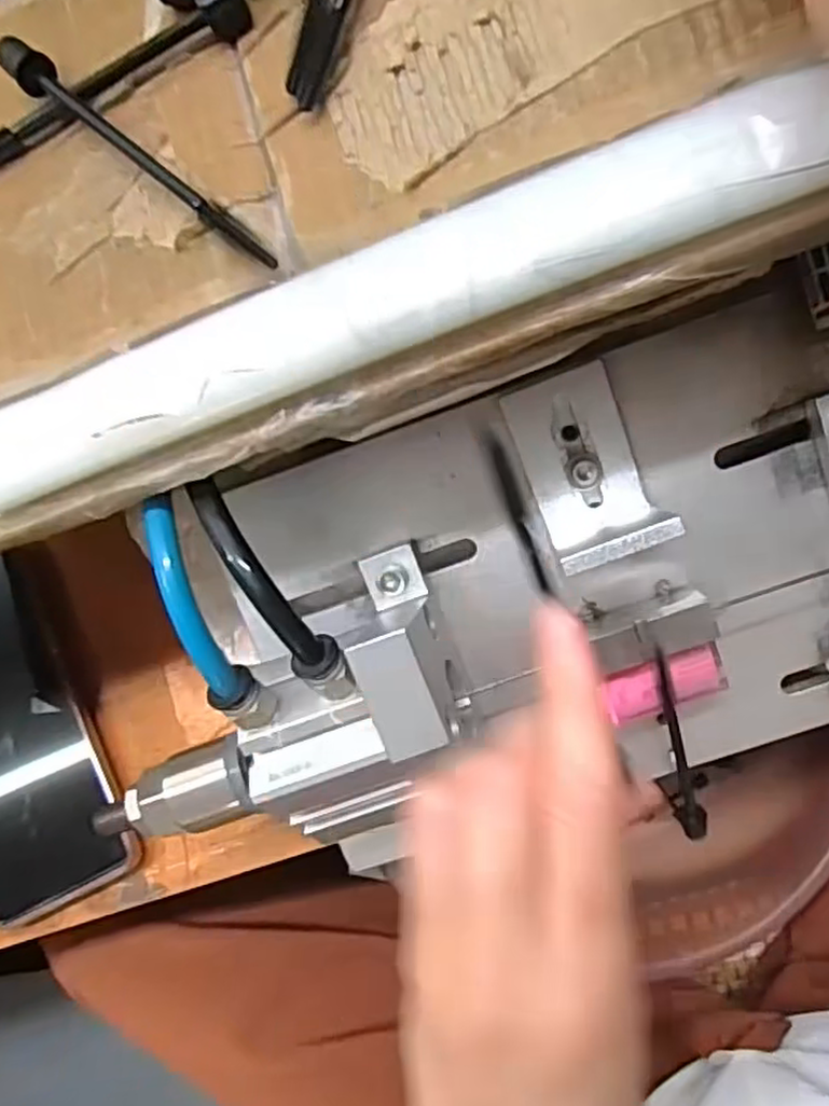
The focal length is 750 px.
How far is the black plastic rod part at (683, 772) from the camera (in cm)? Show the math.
Edge pixels: (659, 647), (690, 840)
True span ≈ 7.2 cm
Span in pixels = √((690 - 659)² + (840 - 647)²) = 195 px
Depth = focal length × true span / span in pixels = 750 × 7.2 / 195 = 27.7 cm
